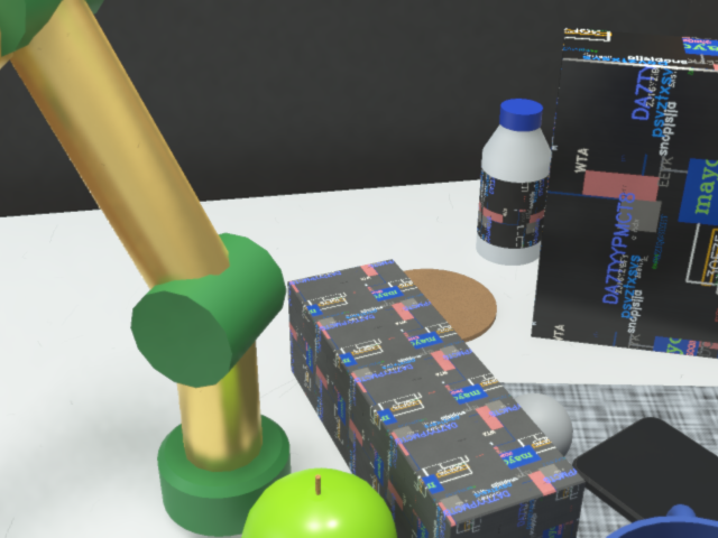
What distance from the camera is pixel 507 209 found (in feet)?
2.362

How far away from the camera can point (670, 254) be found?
611mm

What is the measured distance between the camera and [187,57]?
32.23 inches

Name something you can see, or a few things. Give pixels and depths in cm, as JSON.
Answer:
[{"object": "bottle", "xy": [513, 186], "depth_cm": 71.0}, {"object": "box", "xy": [423, 413], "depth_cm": 49.1}]

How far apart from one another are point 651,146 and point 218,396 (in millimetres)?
292

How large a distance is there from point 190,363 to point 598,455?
241 millimetres

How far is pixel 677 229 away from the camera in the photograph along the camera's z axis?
60.1 cm

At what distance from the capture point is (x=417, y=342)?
542 mm

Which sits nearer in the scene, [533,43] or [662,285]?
[662,285]

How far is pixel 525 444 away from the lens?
0.471 meters

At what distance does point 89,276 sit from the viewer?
730mm

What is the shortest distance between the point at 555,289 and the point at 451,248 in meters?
0.141

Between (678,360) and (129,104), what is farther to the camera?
(678,360)

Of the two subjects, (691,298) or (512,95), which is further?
(512,95)

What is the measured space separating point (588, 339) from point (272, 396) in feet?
0.703

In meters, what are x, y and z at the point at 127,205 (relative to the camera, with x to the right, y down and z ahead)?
(-0.102, -0.028, 0.438)

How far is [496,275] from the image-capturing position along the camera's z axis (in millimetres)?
733

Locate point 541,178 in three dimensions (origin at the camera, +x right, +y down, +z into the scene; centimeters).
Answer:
(13.2, -6.6, 71.2)
